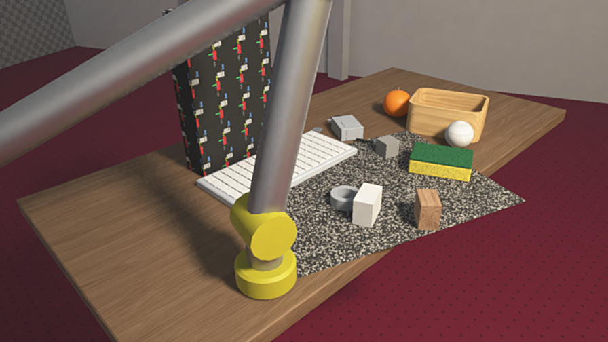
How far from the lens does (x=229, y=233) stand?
2.285 feet

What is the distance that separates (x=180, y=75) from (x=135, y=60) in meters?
0.328

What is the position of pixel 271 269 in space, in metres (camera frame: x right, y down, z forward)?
(-0.042, 0.126, 0.569)

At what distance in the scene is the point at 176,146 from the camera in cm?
96.1

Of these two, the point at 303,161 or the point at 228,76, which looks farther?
the point at 303,161

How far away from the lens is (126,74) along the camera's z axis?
1.465 feet

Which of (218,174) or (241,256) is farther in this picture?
(218,174)

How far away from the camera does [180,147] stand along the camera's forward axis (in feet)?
3.143

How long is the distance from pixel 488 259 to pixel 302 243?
1.123 m

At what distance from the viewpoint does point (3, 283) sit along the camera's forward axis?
58.84 inches

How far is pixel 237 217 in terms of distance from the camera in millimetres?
551

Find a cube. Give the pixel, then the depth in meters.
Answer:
[387,146], 0.886 meters

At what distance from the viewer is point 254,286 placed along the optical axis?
0.560 meters

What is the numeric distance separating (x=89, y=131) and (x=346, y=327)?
196.3cm

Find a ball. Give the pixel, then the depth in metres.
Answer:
(459,134), 0.902 metres

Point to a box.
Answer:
(224, 98)

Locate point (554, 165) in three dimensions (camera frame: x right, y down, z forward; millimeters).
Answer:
(1203, -28, 2137)

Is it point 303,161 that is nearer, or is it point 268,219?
point 268,219

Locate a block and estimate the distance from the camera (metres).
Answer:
(367, 205), 0.684 metres

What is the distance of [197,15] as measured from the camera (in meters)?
0.434

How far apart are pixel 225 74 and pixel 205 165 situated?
173 mm
